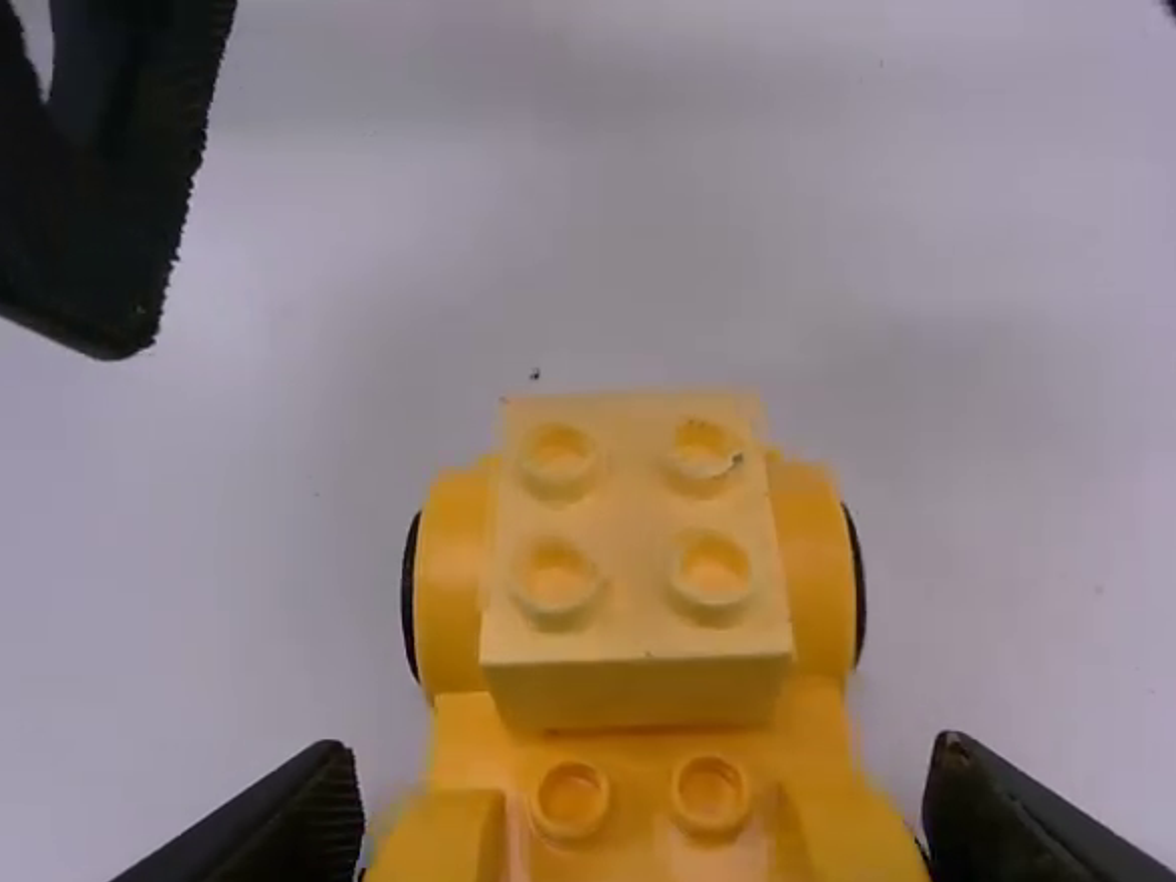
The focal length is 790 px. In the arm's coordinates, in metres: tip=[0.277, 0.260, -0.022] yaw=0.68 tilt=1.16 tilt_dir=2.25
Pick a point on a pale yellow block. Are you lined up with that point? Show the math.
Pale yellow block: at (636, 545)
Going straight down, the gripper lands at: (639, 780)
Offset right in the picture ≈ 0.000 m
Offset up in the picture ≈ 0.017 m
Picture right, in the arm's axes = (cos(yaw), sin(yaw)) = (cos(0.68), sin(0.68)) = (0.778, 0.629)
Picture up, in the arm's axes = (-sin(yaw), cos(yaw)) = (-0.629, 0.778)
Move = offset right · picture right + offset up · picture up = 0.000 · (0.778, 0.629) + 0.017 · (-0.629, 0.778) = (-0.011, 0.013) m
Target = tip + move = (0.277, 0.260) + (-0.011, 0.013) = (0.266, 0.273) m
Length of the move = √((-0.011)² + 0.013²) = 0.017 m
Lined up (within 0.02 m)? 0.017 < 0.02, so yes
